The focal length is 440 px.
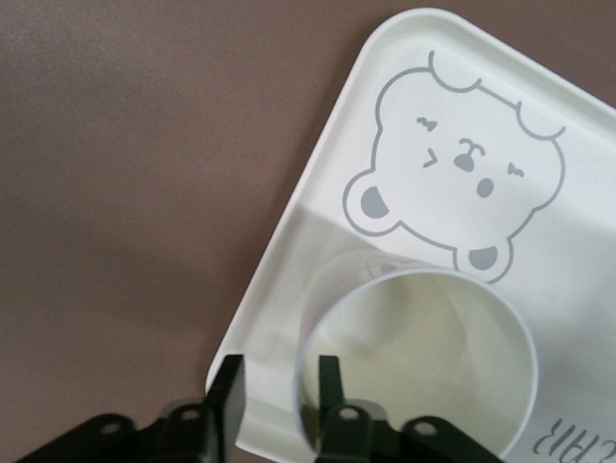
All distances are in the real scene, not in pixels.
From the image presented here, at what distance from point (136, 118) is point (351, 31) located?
0.105 m

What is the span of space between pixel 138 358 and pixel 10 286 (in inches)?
2.59

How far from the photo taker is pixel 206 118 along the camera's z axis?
0.199m

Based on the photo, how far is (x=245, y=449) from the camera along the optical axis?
0.223 meters

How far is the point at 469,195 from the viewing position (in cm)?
21.5

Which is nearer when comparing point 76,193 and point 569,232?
point 76,193

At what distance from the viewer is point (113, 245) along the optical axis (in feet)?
0.664

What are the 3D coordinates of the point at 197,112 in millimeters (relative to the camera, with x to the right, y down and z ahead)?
(-50, -54, 198)

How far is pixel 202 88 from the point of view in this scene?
197 millimetres

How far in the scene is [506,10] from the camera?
207 mm

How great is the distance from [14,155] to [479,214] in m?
0.217

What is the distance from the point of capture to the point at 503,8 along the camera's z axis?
0.679 ft

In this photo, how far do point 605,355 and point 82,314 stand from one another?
26.9 cm

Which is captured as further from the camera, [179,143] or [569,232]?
[569,232]

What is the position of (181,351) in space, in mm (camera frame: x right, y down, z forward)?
(-61, 58, 212)

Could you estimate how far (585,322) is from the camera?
0.232m

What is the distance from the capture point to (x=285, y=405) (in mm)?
215

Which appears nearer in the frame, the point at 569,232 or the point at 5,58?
the point at 5,58

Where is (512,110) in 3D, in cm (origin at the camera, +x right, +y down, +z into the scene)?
(9.9, -5.8, 21.1)

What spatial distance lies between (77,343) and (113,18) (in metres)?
0.148

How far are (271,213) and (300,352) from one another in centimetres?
8.9
